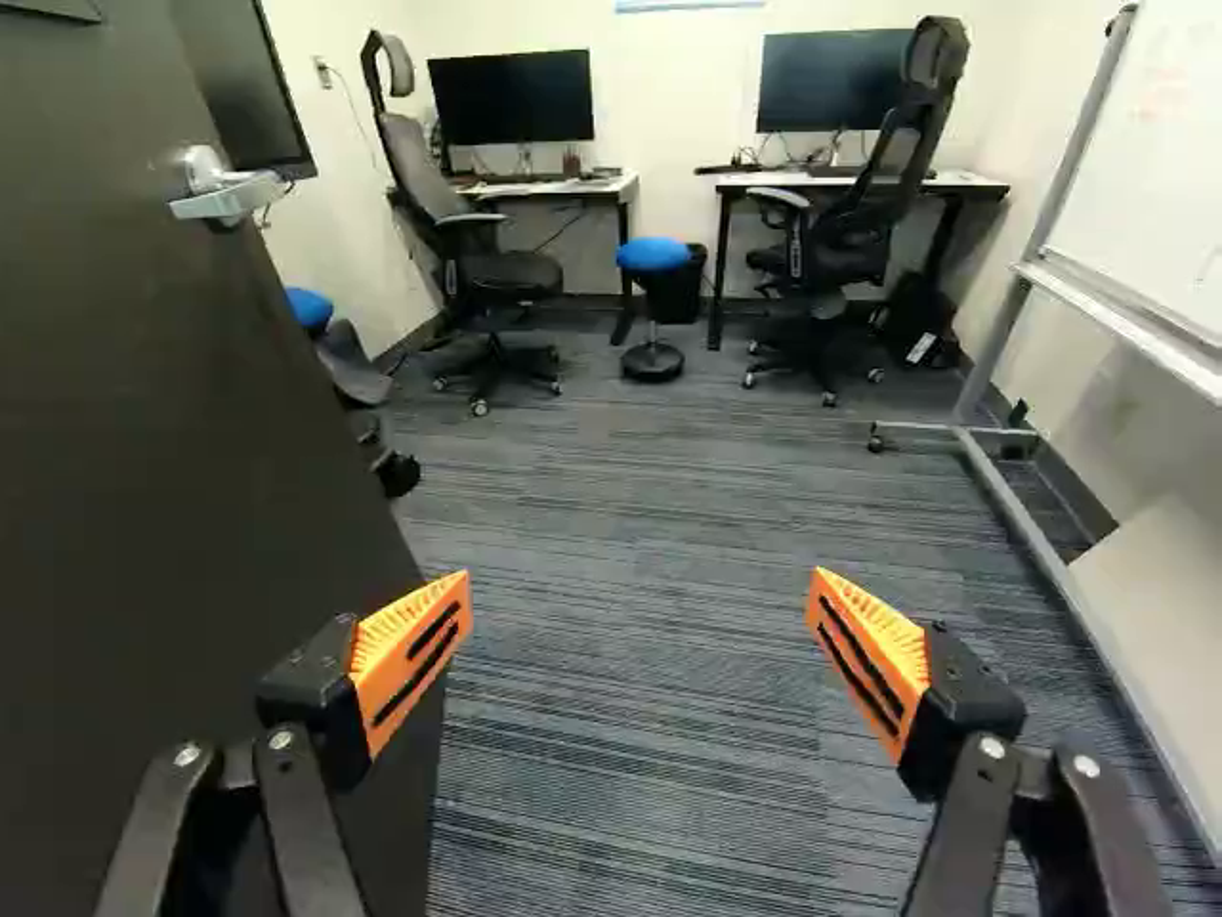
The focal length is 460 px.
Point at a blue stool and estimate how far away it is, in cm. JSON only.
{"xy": [652, 262], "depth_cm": 185.6}
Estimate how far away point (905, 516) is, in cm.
145.6
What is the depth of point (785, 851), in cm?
82.4
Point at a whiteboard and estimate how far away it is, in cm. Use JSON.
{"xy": [1138, 220], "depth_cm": 94.7}
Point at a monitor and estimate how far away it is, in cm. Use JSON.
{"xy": [499, 96], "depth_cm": 223.7}
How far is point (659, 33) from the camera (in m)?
2.18
